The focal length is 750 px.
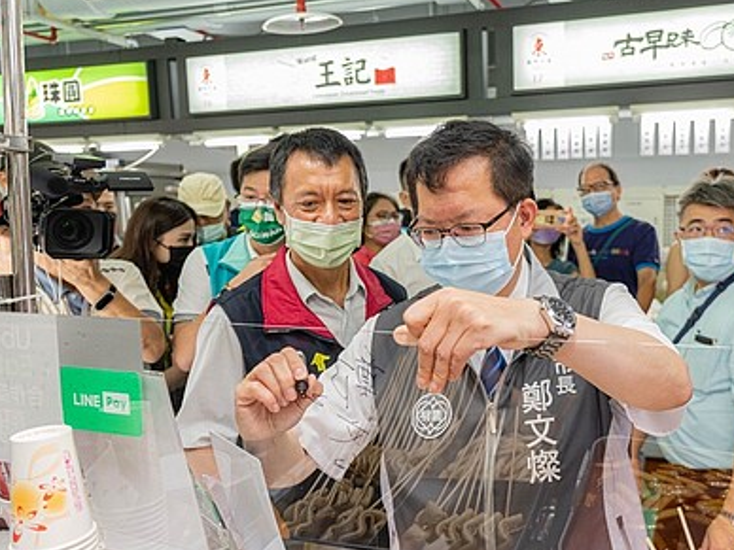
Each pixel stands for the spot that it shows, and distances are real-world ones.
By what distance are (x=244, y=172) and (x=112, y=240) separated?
1.22 meters

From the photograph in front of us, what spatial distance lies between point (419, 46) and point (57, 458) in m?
3.69

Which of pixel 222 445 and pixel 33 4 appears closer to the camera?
pixel 222 445

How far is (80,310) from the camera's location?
2.47 metres

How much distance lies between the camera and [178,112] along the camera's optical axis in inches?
186

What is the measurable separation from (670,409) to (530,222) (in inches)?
24.2

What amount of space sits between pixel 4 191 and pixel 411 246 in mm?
2501

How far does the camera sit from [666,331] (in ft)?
8.52

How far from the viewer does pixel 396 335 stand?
3.54 feet

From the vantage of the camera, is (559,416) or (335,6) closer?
(559,416)

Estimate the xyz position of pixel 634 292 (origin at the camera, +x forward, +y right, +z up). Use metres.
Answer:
(4.15, 1.50, -0.10)

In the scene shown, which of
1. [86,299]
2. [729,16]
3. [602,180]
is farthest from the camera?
[602,180]

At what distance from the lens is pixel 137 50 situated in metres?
4.79

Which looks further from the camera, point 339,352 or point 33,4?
point 33,4

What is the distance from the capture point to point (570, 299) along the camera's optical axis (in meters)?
1.55

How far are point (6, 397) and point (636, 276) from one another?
372cm

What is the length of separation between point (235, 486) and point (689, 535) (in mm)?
671

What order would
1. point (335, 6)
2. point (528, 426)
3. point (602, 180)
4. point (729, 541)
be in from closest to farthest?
1. point (729, 541)
2. point (528, 426)
3. point (602, 180)
4. point (335, 6)

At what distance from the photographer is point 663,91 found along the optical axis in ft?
12.2

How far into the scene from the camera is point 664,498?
118 cm

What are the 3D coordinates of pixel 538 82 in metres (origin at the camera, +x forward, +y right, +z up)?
(3.99, 0.92, 1.03)

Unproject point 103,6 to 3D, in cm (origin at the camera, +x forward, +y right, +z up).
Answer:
(511, -177, 180)

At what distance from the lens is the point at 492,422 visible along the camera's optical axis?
1.20m
